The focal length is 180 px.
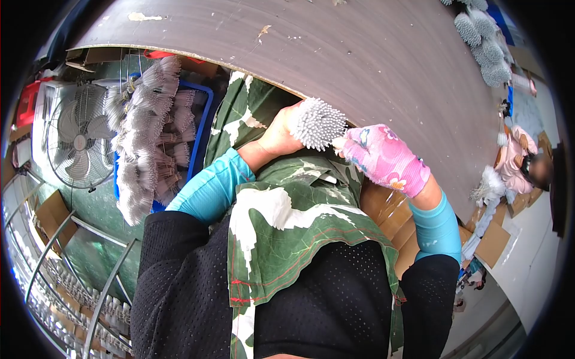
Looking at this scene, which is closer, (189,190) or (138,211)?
(189,190)

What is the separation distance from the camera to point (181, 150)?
0.628 metres

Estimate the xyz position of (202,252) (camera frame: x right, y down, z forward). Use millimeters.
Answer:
(-90, 69, 179)

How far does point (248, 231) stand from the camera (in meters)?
0.171

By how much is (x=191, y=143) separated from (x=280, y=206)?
0.615 meters

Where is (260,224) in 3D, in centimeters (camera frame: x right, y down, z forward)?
(-2.4, 3.4, 17.8)

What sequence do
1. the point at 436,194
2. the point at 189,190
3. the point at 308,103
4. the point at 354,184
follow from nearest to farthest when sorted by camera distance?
1. the point at 436,194
2. the point at 308,103
3. the point at 189,190
4. the point at 354,184

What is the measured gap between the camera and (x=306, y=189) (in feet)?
0.845

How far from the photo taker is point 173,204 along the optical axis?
0.833 ft

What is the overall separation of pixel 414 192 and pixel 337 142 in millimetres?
117

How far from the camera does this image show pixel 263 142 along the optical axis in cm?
30.1

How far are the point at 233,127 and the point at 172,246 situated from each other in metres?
0.233

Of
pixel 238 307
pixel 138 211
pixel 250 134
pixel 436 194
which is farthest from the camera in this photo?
pixel 138 211

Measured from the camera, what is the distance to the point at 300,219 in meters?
0.222

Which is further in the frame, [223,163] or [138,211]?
[138,211]

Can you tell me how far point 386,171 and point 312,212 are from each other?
0.108 meters

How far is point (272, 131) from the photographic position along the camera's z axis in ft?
0.980

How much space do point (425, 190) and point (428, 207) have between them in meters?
0.029

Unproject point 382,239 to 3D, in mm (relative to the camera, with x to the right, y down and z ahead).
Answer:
(89, 44, 145)

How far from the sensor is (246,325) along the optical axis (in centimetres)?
11.8

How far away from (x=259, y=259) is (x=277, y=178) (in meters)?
0.156

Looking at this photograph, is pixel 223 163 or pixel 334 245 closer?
pixel 334 245

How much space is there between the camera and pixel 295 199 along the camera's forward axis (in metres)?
0.237
